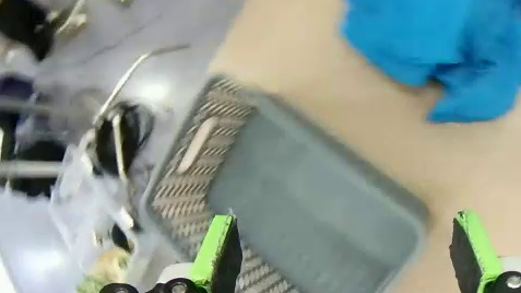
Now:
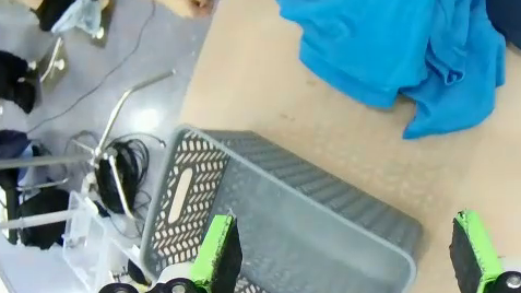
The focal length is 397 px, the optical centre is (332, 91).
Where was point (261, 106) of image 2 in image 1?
[291, 70]
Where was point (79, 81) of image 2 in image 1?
[96, 38]
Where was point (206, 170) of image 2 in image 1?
[228, 123]
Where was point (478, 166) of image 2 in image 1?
[493, 159]
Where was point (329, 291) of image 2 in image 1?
[325, 263]
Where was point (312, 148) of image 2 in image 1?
[335, 117]
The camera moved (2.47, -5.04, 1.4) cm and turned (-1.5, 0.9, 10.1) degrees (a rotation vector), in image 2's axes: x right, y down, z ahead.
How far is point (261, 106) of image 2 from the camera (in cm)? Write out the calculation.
In image 1: (291, 70)
Lens distortion: small
Corrected for the turn = (291, 70) rotated by (1.5, -0.9, -10.1) degrees = (281, 68)
Disparity in y = 68 − 106 = -38 px
Pixels from centre = 68 − 91 = -23 px
Depth = (focal length × move down − pixels from centre × move ahead) / disparity = (397 × (-5.04) − (-23) × 1.4) / (-38) = (-2000.88 − (-32.2)) / (-38) = -1968.68 / (-38) = 51.8 cm
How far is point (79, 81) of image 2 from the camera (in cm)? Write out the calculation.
In image 1: (96, 38)
Lens distortion: too large to triangulate
Depth by eye ≈ 188.0 cm
